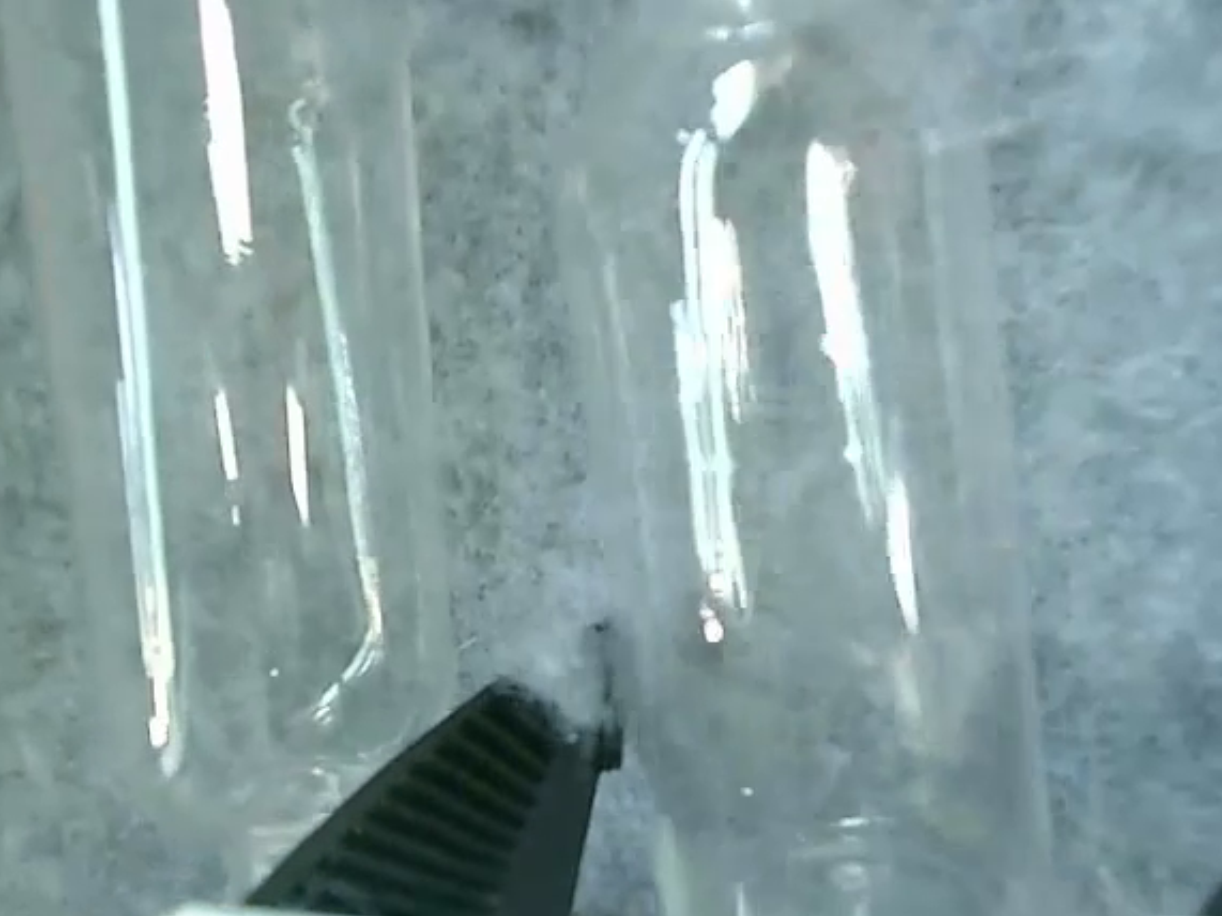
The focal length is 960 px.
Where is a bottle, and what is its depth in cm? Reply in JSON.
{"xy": [780, 225], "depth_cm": 11.5}
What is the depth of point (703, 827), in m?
0.132
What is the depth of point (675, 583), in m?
0.127
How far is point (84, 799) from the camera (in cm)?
15.8
